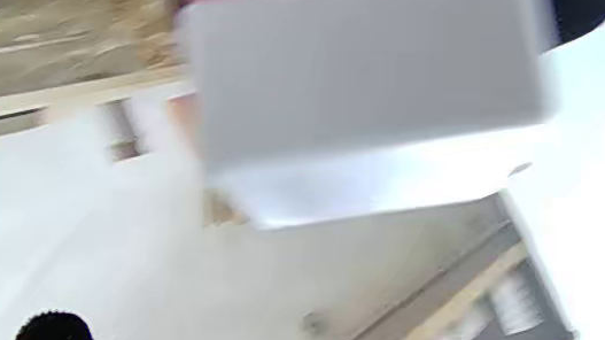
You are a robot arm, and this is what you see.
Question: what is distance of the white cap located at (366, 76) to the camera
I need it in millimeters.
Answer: 110 millimeters

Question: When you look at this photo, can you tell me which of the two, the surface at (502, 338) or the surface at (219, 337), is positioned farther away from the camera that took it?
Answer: The surface at (502, 338)

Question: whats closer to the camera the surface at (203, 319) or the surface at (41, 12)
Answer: The surface at (41, 12)

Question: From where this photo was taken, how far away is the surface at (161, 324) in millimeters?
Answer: 659 millimeters

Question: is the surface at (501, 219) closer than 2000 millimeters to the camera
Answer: Yes

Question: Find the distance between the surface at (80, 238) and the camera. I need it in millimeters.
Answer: 643 millimeters

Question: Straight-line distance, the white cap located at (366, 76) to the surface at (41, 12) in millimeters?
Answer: 386 millimeters

